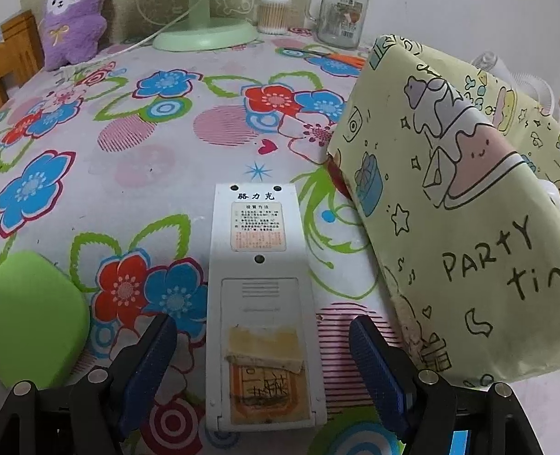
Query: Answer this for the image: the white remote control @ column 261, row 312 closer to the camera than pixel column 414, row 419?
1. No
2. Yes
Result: 1. No
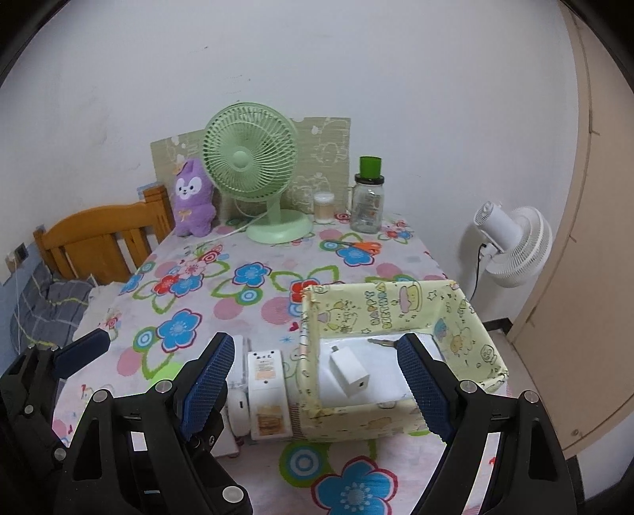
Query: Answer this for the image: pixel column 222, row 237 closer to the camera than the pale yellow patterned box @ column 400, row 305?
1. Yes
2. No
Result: 2. No
